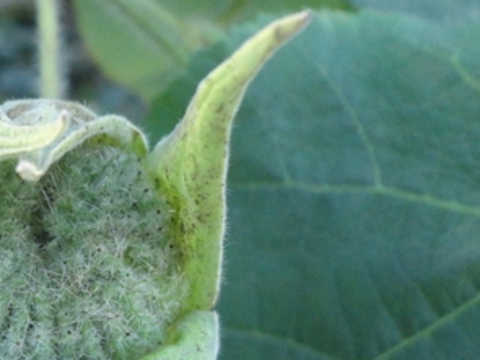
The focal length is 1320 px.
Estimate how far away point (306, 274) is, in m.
0.12
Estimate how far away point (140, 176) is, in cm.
10.0
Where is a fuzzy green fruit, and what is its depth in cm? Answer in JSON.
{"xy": [51, 289], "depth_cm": 10.0}
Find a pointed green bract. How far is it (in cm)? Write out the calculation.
Position in the image: (210, 155)
Opposite edges: (191, 308), (262, 28)
Span in the image = √((262 - 191)² + (308 - 28)²) = 289 px
Actual span ≈ 2.1 cm
Distance from the camera = focal length × actual span / span in the image = 1320 × 2.1 / 289 = 9.6 cm
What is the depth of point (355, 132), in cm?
12.4
